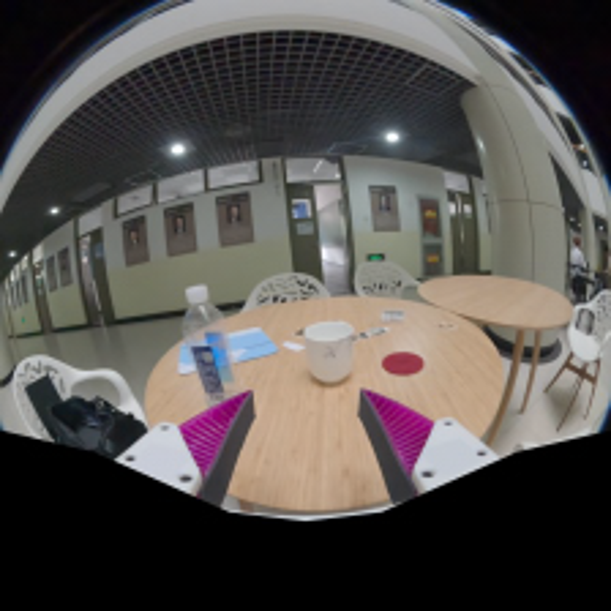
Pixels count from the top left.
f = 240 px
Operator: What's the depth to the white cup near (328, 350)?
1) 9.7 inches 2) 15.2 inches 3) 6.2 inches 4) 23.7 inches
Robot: 2)
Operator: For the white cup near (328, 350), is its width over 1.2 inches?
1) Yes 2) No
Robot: 1)
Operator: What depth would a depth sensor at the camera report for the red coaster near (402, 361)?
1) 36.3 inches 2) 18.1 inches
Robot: 2)
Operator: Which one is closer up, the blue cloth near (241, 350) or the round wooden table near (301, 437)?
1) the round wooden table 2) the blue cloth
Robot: 1)
